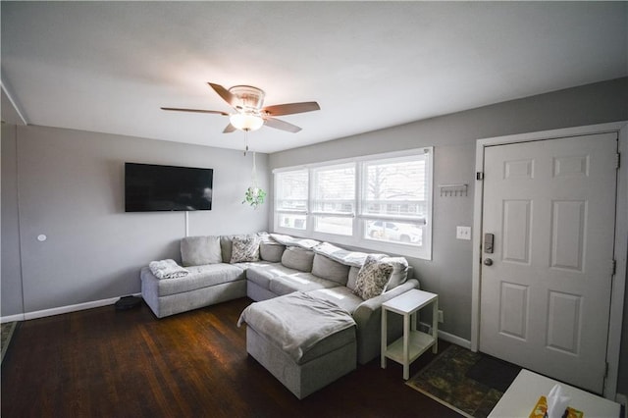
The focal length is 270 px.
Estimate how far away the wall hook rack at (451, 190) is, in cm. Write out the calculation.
Edges: (439, 191), (468, 189)
Real size ≈ 30.9 cm
Size in pixels = √((468 - 439)² + (191 - 189)²) = 29 px
Depth = focal length × real size / size in pixels = 270 × 30.9 / 29 = 287.7 cm
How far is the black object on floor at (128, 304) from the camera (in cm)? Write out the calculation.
Edges: (114, 305), (141, 300)
Real size ≈ 38.0 cm
Size in pixels = √((141 - 114)² + (305 - 300)²) = 27 px
Depth = focal length × real size / size in pixels = 270 × 38.0 / 27 = 380.0 cm
